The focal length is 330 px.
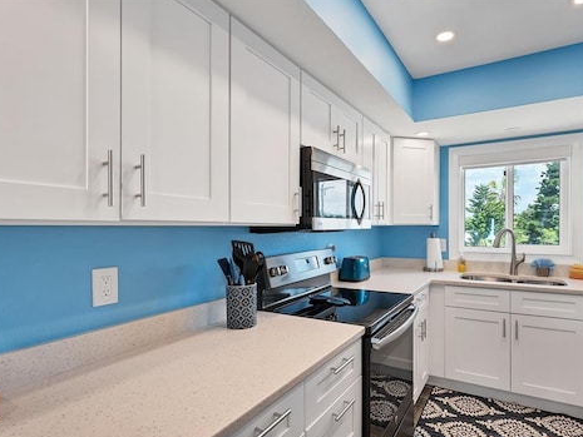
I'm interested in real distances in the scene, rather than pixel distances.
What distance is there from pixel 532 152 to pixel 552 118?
54 centimetres

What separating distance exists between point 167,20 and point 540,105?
232 centimetres

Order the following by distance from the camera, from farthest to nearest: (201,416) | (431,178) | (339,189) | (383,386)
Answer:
(431,178) → (339,189) → (383,386) → (201,416)

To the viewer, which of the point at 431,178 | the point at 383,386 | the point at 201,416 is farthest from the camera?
the point at 431,178

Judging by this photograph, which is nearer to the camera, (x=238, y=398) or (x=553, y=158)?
(x=238, y=398)

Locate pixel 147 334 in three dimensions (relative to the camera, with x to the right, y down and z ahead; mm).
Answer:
(-522, 430, 1284)

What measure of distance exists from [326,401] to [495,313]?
6.14ft

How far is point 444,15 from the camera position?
1.82 metres

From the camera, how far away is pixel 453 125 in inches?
102

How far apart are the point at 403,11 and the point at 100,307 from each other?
2.03 m

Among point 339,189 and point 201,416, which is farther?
point 339,189

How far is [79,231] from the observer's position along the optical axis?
3.73ft

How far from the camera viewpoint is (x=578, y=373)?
2.09 metres

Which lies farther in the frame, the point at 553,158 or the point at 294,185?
the point at 553,158

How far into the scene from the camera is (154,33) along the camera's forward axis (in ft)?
3.37

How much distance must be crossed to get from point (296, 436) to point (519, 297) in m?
2.10

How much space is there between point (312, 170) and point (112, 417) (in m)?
1.22

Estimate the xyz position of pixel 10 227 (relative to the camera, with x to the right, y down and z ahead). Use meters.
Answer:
(-0.77, 0.02, 1.00)

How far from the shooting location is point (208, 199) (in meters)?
1.19

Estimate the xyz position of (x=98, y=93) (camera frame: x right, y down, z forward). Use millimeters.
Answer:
(-476, -313, 888)

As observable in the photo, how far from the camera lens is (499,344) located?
2362mm

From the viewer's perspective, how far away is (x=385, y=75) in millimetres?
2011

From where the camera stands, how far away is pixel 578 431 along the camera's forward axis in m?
1.98
